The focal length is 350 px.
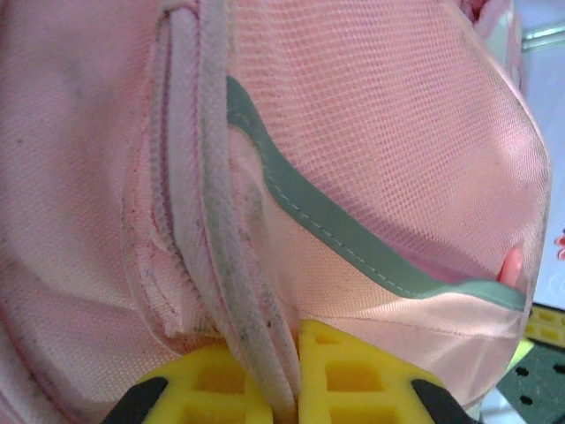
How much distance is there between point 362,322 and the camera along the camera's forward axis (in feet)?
0.363

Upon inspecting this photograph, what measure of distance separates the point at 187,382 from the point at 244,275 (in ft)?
0.074

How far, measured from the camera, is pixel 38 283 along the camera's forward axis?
0.079 metres

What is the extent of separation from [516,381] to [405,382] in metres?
0.177

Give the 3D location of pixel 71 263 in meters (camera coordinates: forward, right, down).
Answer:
(0.080, -0.049, 0.012)

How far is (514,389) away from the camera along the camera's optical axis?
7.49 inches

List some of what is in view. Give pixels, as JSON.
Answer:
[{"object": "mesh side pocket", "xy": [380, 132]}]

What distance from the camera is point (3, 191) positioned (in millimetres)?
74

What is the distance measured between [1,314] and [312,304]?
0.074 m

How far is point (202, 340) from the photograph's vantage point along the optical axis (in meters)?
0.076

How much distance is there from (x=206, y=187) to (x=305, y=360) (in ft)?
0.131

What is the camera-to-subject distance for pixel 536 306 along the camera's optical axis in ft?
0.716

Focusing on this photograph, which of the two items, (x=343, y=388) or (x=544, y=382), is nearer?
(x=343, y=388)

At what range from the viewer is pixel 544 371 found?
0.592ft

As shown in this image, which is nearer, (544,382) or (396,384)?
(396,384)

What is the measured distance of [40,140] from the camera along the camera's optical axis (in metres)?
0.077

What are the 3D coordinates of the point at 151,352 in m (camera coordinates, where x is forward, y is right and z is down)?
(0.085, -0.032, 0.035)
